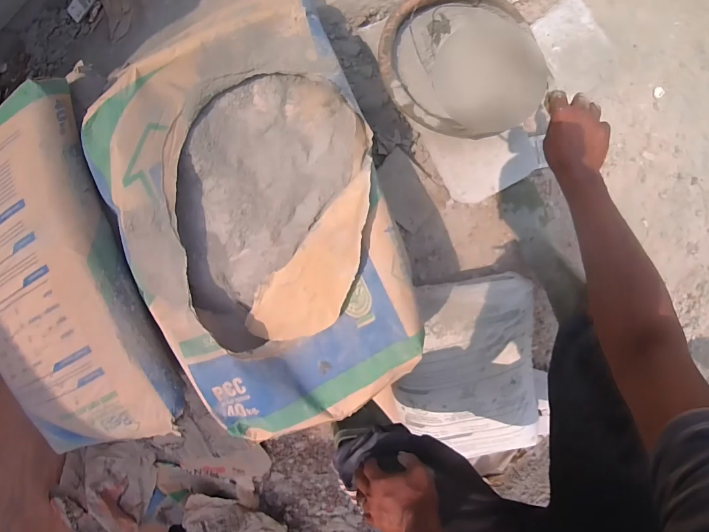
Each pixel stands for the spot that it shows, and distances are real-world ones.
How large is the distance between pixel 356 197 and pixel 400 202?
0.26 meters

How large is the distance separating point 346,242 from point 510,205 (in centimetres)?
46.0

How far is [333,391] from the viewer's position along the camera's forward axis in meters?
0.63

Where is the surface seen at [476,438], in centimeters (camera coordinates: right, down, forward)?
(27.9, 42.5, 90.4)

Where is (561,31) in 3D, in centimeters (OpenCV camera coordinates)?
(39.9, -50.5, 67.8)

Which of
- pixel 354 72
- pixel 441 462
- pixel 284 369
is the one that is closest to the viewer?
pixel 441 462

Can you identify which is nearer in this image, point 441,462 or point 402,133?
point 441,462

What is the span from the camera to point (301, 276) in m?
0.62

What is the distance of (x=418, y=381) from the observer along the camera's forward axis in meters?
0.83

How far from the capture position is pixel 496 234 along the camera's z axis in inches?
35.67

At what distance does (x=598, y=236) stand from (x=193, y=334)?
54.8 cm

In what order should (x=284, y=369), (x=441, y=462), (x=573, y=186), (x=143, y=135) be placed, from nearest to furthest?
1. (x=573, y=186)
2. (x=143, y=135)
3. (x=441, y=462)
4. (x=284, y=369)

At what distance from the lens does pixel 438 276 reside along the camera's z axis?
912 mm

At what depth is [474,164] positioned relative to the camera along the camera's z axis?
75.6 cm

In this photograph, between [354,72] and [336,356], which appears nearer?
[336,356]

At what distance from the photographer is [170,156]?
20.42 inches

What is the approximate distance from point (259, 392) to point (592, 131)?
58.4 centimetres

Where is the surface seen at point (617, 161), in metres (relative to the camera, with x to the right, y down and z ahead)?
(0.672, -0.284, 0.883)

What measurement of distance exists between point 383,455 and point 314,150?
18.25 inches

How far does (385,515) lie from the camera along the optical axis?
0.47 meters

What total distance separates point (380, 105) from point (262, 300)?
0.40 metres

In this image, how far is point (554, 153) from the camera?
0.45m
